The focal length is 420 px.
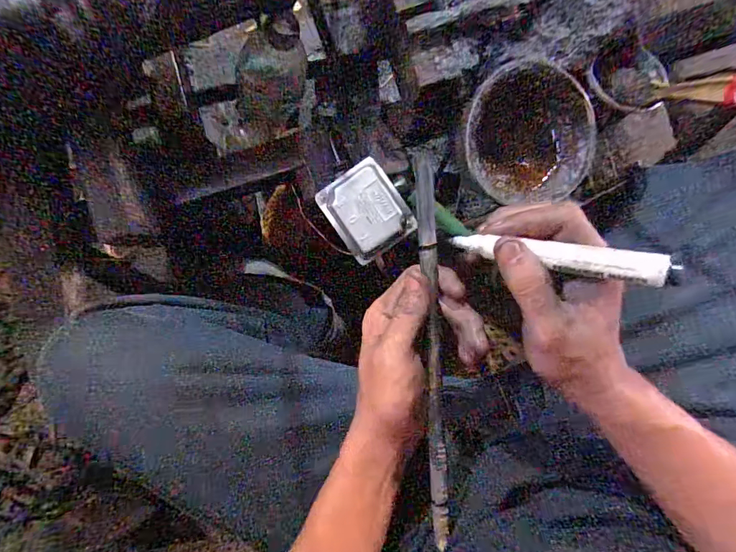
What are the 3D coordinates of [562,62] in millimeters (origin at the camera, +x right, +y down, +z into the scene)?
(174, -190, 373)

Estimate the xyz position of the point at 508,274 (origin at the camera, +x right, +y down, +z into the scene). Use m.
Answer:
(0.083, -0.001, 0.247)

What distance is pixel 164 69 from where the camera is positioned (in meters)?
0.47

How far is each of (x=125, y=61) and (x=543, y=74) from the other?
1.393 feet

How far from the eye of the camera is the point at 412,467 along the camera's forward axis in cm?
31.6

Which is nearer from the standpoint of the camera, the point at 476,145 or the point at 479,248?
the point at 479,248

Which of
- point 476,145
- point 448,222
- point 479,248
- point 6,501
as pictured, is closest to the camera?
point 479,248

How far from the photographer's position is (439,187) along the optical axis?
0.43m

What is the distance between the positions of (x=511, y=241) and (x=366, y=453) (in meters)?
0.18

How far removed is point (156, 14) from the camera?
0.44 m

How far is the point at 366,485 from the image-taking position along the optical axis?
0.31m

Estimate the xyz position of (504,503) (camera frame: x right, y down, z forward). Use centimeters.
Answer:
(9.9, 16.6, 30.4)

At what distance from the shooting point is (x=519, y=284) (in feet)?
0.81

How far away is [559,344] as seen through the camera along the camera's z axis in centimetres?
24.7

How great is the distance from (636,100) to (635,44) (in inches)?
2.00

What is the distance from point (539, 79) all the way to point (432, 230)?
168 mm

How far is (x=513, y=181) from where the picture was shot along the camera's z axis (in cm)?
40.3

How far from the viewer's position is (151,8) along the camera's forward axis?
0.44m

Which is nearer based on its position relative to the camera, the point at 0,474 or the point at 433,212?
the point at 433,212

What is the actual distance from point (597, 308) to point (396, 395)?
0.436 feet

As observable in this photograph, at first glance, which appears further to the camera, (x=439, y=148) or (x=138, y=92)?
(x=138, y=92)

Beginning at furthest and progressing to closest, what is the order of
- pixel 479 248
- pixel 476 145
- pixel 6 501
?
pixel 6 501
pixel 476 145
pixel 479 248

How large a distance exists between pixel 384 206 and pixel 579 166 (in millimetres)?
188
